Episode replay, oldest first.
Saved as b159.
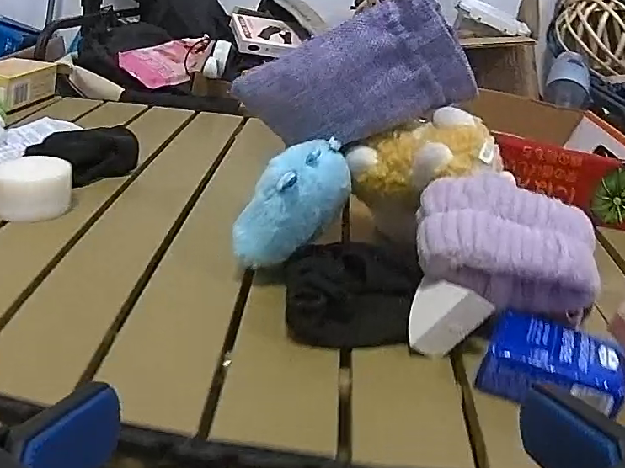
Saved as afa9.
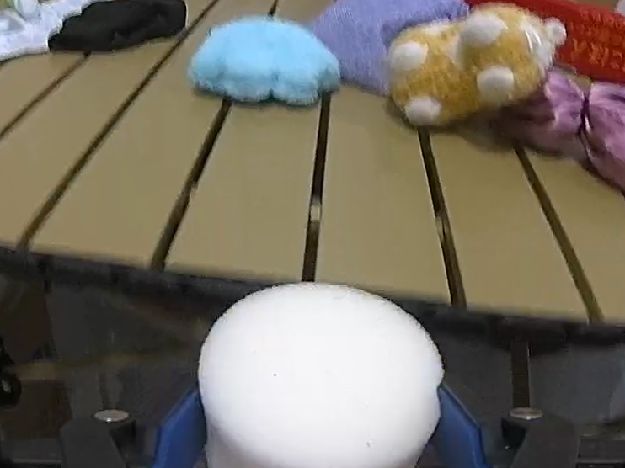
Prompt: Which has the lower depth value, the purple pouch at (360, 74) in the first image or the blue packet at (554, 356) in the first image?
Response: blue packet

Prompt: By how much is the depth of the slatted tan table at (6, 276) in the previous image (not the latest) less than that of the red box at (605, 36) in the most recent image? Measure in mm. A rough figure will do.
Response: 167

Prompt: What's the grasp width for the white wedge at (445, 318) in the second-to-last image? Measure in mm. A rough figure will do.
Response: 36

